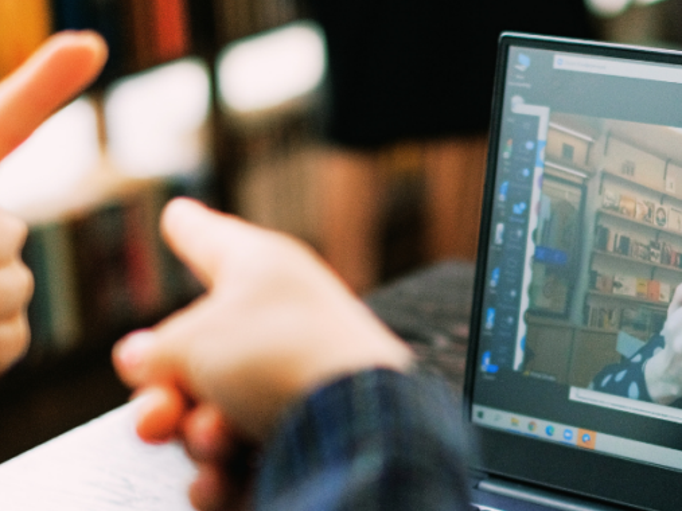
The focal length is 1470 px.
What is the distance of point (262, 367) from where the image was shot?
59cm

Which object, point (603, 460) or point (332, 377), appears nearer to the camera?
point (332, 377)

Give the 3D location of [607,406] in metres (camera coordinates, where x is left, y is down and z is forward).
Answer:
(-0.17, 0.10, 0.95)

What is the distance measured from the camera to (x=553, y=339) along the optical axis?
973mm

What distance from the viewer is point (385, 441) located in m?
0.56

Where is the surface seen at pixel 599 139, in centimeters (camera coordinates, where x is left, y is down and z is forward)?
(-17, -8, 96)

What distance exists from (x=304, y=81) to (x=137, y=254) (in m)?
0.70

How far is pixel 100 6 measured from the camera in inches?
114

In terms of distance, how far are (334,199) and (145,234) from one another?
43 centimetres

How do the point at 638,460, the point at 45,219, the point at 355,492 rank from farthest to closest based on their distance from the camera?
the point at 45,219 → the point at 638,460 → the point at 355,492

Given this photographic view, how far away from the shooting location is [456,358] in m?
1.27

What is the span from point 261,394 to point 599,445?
418 millimetres

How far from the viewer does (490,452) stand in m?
1.01

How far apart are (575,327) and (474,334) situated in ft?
0.26

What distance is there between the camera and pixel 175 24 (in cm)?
308

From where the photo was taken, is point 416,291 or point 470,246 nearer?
point 416,291

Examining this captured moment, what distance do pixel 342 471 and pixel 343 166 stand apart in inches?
105

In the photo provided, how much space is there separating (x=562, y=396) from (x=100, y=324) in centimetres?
212

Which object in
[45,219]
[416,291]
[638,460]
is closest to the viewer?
[638,460]

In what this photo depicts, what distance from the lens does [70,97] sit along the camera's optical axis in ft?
2.84

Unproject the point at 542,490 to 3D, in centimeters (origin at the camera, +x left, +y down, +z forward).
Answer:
(-14, 16, 99)

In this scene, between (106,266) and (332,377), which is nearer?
(332,377)

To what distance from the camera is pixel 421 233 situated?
3779mm
